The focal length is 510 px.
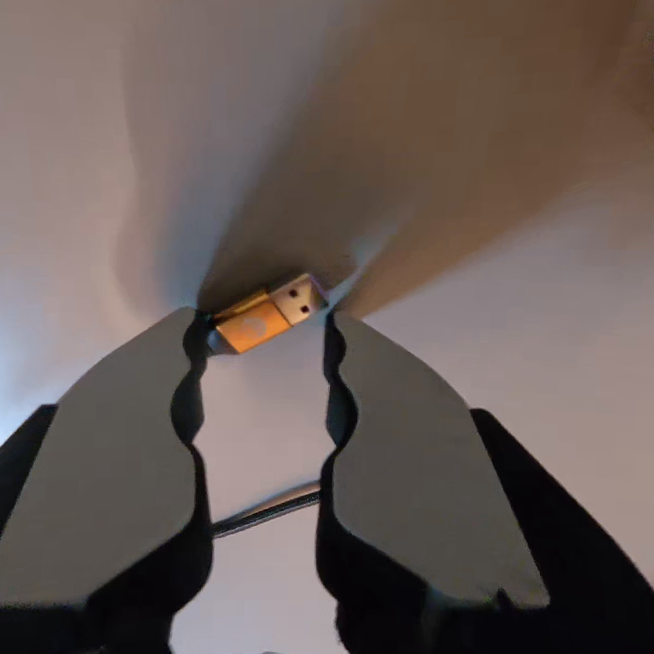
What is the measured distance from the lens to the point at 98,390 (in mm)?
92

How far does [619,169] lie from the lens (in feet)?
0.43

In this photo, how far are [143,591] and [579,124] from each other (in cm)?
13.0

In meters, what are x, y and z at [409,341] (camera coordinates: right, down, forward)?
(0.023, 0.005, 0.154)

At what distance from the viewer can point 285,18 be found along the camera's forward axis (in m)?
0.11

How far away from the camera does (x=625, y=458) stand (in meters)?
0.18

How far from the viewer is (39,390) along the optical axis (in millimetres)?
152

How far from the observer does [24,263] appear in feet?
0.43

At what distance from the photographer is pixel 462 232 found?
138mm

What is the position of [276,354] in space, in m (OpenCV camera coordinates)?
(-0.017, 0.009, 0.152)

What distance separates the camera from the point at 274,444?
171 mm

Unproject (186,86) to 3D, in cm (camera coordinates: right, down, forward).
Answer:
(-3.2, -5.3, 11.3)

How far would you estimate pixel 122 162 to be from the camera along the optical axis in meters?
0.12
